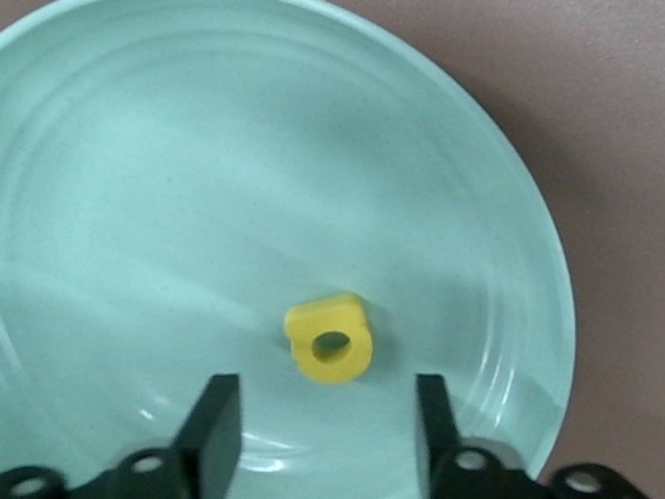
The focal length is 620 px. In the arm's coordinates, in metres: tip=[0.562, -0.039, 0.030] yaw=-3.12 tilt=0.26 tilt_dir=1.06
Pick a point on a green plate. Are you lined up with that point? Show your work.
Green plate: at (89, 198)
Where the gripper would land: (337, 367)
Error right in the image: about -0.077 m
Error up in the image: about 0.046 m
Image right, in the arm's axes = (cos(yaw), sin(yaw)) = (cos(-3.12), sin(-3.12)) = (-1.000, -0.022)
Image up, in the arm's axes = (-sin(yaw), cos(yaw)) = (0.022, -1.000)
Move = error right * image right + error up * image up = -0.077 * (-1.000, -0.022) + 0.046 * (0.022, -1.000) = (0.078, -0.044) m
Goal = tip + move = (0.562, -0.039) + (0.078, -0.044) = (0.640, -0.083) m
Length of the move = sqrt(0.078^2 + (-0.044)^2) = 0.090 m
Lined up (within 0.02 m)? 0.090 >= 0.02, so no
